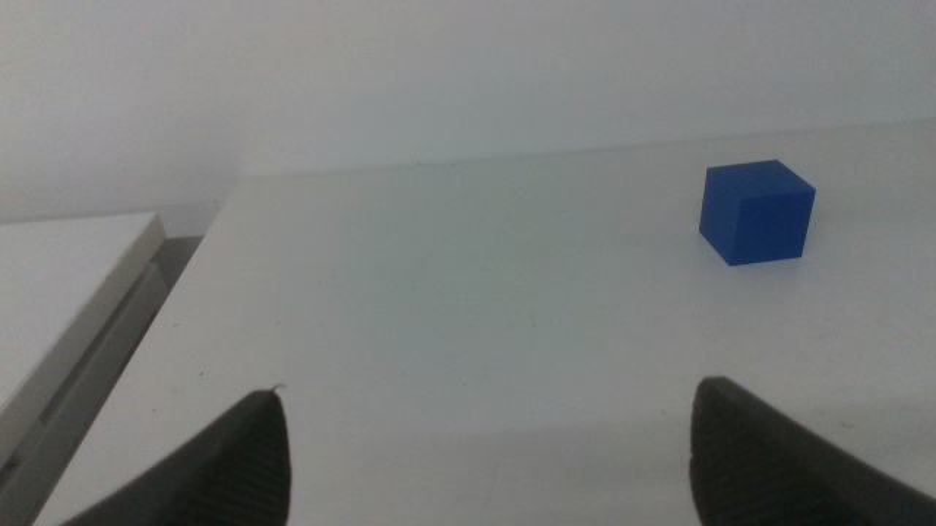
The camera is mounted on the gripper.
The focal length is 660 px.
Question: Lateral offset direction of the blue cube relative to the TCP: left or right? Answer in a sentence.
Answer: Horizontally, the blue cube is offset from the gripper to the right.

